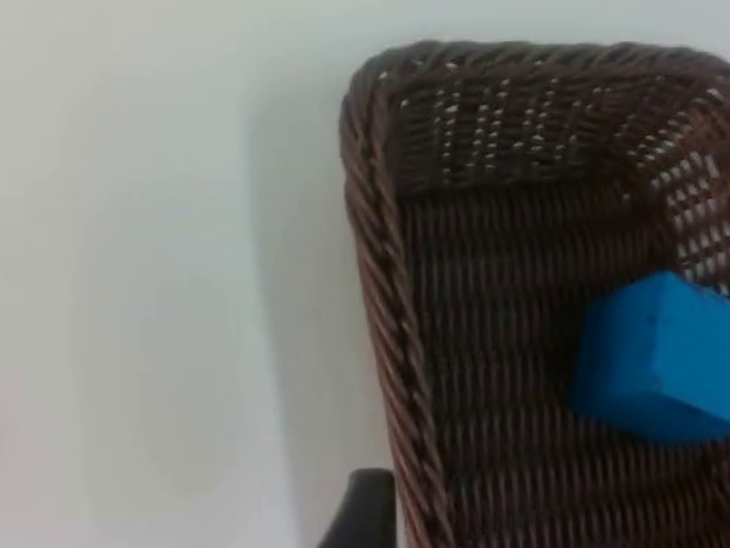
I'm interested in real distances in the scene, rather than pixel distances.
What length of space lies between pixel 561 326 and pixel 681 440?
0.222ft

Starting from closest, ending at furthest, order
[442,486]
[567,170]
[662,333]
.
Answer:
[442,486] < [662,333] < [567,170]

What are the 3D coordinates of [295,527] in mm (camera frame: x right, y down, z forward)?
(-27, 97, 311)

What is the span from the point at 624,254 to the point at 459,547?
15.6 cm

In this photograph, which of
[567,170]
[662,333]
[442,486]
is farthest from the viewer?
[567,170]

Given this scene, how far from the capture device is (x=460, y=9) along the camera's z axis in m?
0.406

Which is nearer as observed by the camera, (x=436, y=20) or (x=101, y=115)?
(x=101, y=115)

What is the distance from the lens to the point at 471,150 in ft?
1.145

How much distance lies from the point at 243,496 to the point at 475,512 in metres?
0.093

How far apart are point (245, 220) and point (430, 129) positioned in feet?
0.278

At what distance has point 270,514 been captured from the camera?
31.0 cm

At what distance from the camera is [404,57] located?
0.999ft

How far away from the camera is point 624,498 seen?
1.128ft

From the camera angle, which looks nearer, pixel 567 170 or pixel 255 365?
pixel 255 365

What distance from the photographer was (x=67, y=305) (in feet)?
1.021

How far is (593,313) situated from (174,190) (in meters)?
0.183

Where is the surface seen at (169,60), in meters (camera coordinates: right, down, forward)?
(-0.083, -0.091, 0.352)

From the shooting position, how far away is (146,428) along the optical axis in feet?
1.004

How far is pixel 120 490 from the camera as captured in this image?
0.298m

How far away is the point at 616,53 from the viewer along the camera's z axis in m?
0.336

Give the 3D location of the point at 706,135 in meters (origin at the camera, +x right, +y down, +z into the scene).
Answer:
(0.149, -0.061, 0.360)

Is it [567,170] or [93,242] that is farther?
[567,170]

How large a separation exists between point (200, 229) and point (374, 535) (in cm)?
23.1
